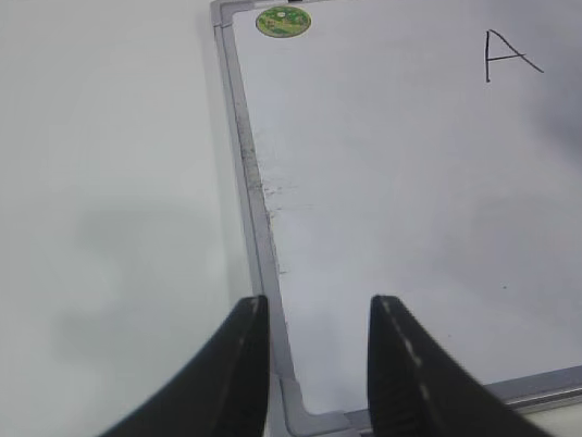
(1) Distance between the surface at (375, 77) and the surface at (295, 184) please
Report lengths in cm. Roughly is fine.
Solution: 14 cm.
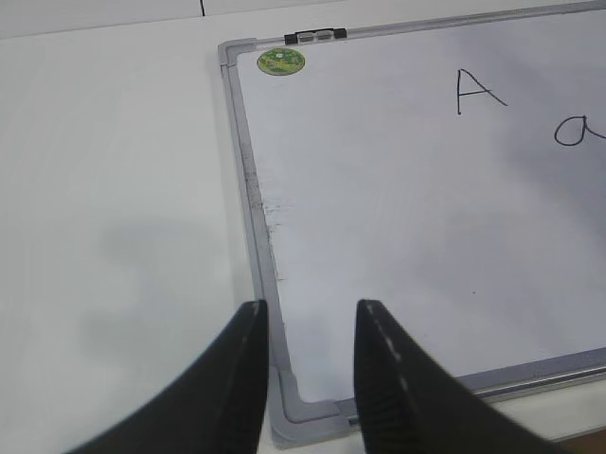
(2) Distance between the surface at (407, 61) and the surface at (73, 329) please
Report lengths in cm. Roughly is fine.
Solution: 43 cm.
